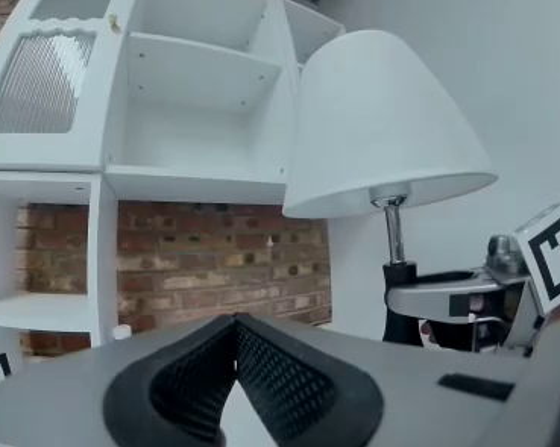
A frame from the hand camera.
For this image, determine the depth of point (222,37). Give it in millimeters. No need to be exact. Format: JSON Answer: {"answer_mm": 643}
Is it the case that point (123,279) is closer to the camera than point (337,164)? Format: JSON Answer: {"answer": false}
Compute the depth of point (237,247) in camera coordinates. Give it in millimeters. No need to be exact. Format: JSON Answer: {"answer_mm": 722}
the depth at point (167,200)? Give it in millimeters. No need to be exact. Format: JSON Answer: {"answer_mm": 554}
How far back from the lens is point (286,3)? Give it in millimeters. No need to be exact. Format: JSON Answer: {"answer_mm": 549}
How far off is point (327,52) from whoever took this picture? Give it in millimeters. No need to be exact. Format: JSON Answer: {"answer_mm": 186}
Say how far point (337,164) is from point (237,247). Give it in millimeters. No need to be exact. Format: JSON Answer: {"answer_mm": 592}
